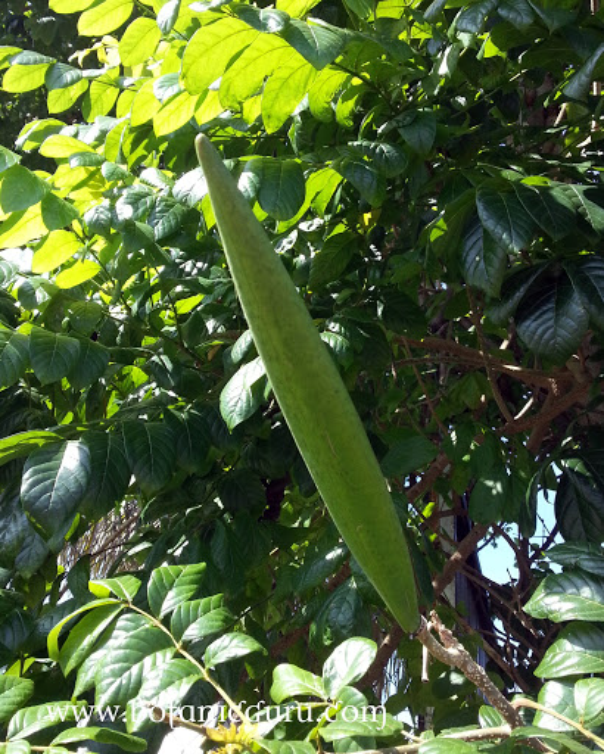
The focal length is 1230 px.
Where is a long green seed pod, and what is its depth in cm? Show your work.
Location: (311, 395)
Edge pixels: (201, 134), (413, 629)
Size in pixels = √((413 - 201)² + (629 - 134)²) = 538 px
True size ≈ 27.0 cm
Depth = focal length × true size / size in pixels = 1230 × 27.0 / 538 = 61.7 cm
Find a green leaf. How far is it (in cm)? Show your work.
Location: (55, 485)
Edge pixels: (43, 533), (69, 441)
Size in pixels = √((69 - 43)² + (533 - 441)²) = 96 px
True size ≈ 7.6 cm
Depth = focal length × true size / size in pixels = 1230 × 7.6 / 96 = 97.4 cm
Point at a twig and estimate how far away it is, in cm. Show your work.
Location: (466, 666)
Edge pixels: (422, 620), (520, 725)
Size in pixels = √((520 - 422)² + (725 - 620)²) = 144 px
True size ≈ 7.8 cm
Depth = focal length × true size / size in pixels = 1230 × 7.8 / 144 = 66.6 cm
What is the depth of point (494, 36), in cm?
104.5
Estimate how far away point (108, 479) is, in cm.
101.6
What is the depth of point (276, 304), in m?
0.59
